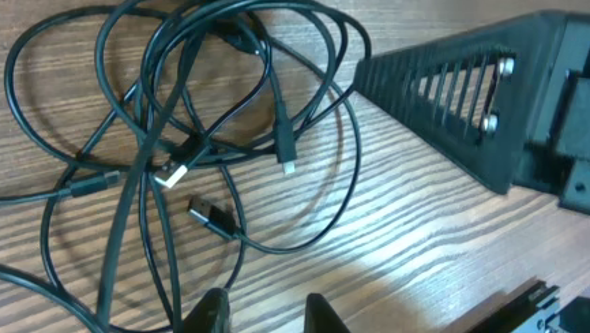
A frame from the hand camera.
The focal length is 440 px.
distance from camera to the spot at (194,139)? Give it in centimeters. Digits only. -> 23.1
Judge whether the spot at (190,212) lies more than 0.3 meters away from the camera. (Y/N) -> N
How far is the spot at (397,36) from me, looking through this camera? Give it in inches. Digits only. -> 12.4
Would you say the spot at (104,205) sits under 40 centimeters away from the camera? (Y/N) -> Y
